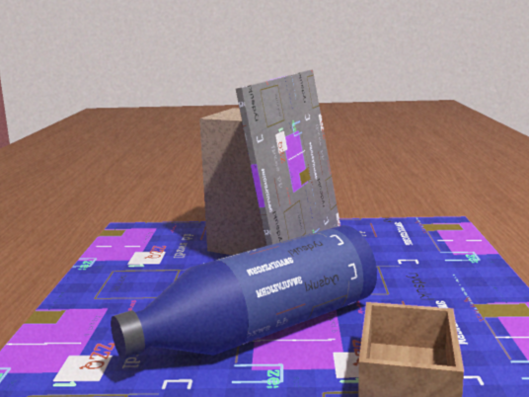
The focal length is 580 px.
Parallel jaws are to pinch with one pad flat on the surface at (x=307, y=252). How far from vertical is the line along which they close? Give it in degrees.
27
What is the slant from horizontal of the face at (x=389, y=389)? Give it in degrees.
90
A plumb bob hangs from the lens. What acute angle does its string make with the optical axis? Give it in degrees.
72
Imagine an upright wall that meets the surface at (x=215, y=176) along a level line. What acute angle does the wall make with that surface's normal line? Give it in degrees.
90
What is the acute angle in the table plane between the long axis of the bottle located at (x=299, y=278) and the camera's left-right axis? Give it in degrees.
33
